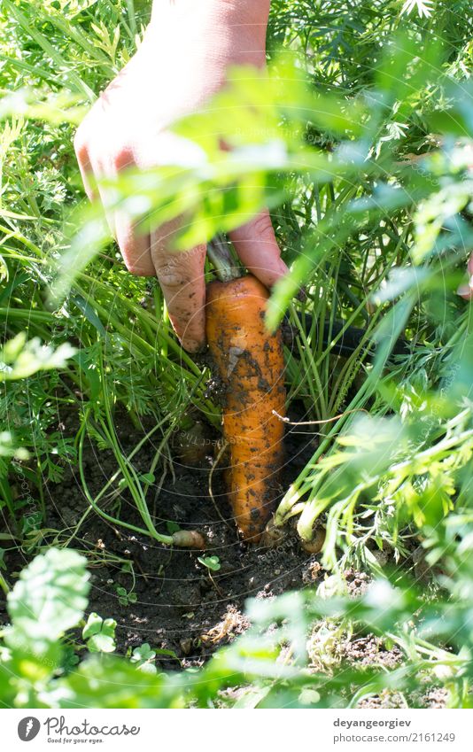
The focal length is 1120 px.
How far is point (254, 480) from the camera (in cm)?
64.5
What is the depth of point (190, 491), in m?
0.66
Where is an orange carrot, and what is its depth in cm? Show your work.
Pixel: (249, 397)
Edges: (238, 277), (257, 540)
Span in the image = √((257 − 238)² + (540 − 277)²) = 264 px
Actual span ≈ 15.0 cm
Distance = focal length × actual span ÷ span in the image = 1120 × 15.0 ÷ 264 = 63.6 cm
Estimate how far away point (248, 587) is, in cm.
60.7
